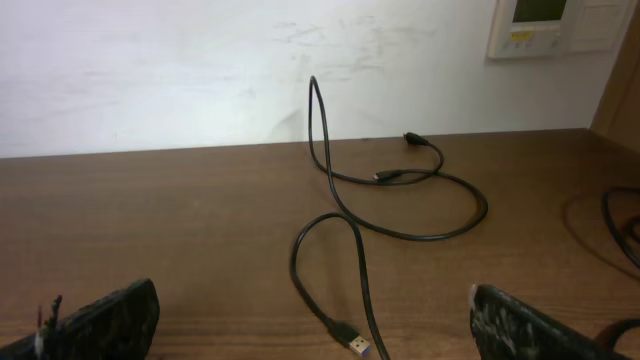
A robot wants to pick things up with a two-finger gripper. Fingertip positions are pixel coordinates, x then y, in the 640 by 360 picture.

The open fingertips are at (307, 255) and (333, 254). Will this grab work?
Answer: No

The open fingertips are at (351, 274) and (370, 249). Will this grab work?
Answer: No

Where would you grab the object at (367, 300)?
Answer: [[347, 266], [375, 265]]

